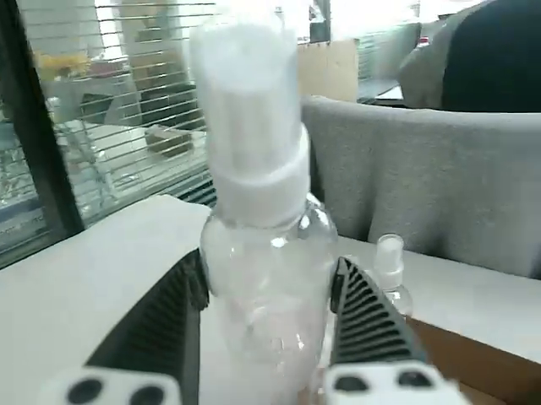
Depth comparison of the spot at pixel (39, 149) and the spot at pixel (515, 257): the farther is the spot at pixel (39, 149).
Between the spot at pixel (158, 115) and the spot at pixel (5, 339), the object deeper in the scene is the spot at pixel (158, 115).
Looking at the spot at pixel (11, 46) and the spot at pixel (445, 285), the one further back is the spot at pixel (11, 46).
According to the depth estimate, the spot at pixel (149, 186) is 85.1 cm from the camera.
